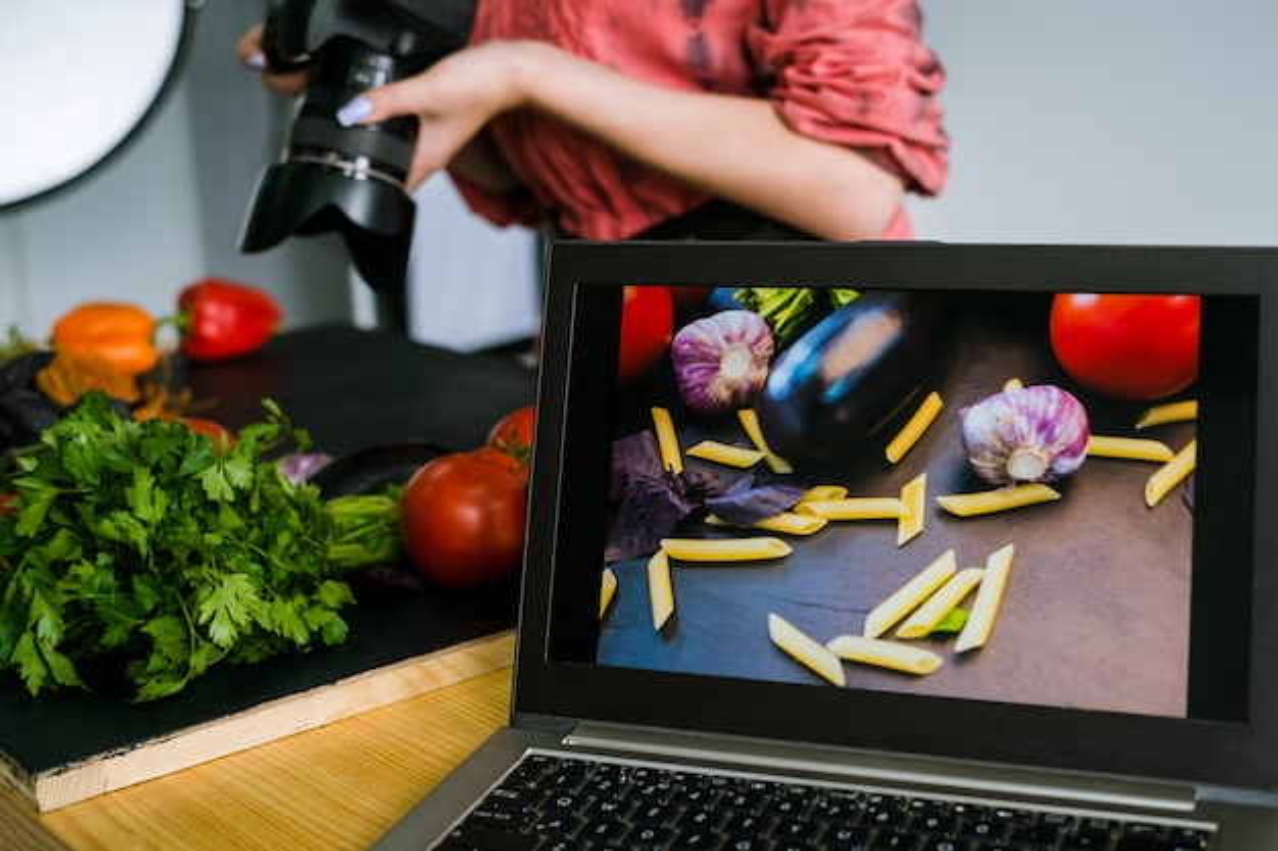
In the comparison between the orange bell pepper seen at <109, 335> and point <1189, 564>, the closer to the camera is point <1189, 564>.
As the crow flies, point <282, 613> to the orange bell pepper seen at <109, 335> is 75cm.
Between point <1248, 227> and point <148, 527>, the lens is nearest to point <148, 527>.
